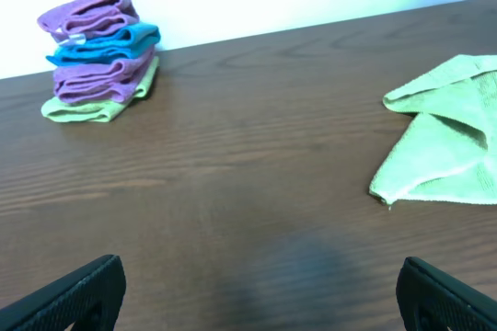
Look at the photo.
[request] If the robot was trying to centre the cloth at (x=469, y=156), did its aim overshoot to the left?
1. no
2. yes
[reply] 2.
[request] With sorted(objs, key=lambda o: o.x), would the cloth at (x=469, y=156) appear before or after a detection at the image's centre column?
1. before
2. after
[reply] 2.
